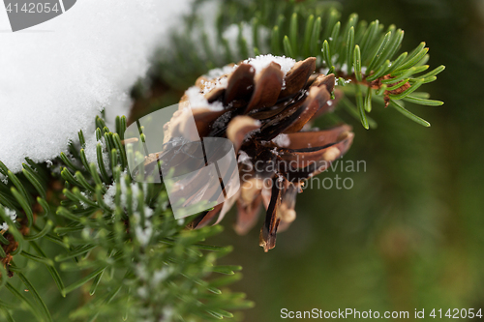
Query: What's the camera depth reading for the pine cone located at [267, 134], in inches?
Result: 3.4 inches
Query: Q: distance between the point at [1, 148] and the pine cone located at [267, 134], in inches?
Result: 2.5 inches
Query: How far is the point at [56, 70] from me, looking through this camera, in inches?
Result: 3.4 inches
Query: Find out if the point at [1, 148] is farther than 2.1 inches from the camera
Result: yes
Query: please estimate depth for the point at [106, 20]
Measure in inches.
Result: 3.6 inches
